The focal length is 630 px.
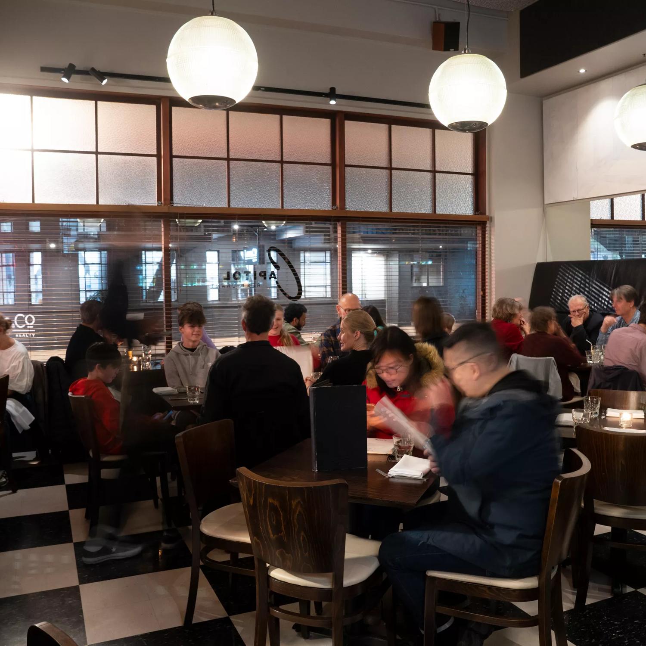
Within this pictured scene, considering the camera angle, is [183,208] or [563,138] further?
[563,138]

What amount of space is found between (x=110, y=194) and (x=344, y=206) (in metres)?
2.25

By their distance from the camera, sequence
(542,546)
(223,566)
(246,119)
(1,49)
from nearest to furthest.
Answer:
(542,546)
(223,566)
(1,49)
(246,119)

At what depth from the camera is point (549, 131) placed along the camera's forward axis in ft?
23.1

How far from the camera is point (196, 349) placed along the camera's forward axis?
4.70 m

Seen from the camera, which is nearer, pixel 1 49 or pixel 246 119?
pixel 1 49

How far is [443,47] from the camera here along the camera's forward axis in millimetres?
6176

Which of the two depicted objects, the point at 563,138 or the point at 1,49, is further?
the point at 563,138

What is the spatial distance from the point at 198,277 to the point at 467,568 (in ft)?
14.6

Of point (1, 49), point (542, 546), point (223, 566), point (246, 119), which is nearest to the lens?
point (542, 546)

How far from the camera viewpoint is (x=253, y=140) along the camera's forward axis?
6.16 meters

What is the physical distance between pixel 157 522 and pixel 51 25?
418 centimetres

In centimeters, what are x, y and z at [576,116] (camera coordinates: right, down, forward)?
(269, -219, 672)

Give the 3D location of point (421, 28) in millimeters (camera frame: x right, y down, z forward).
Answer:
(959, -2872, 6172)

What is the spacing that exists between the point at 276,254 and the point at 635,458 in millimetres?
4219

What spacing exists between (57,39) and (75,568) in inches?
170

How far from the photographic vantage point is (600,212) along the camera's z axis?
25.7 feet

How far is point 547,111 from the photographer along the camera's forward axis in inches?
278

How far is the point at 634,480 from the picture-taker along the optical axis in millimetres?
2584

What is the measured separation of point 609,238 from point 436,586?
22.9 feet

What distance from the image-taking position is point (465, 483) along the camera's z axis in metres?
2.01

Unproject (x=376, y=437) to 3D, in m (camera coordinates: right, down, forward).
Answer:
(0.26, 0.55, 3.04)

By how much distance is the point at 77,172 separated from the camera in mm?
5582
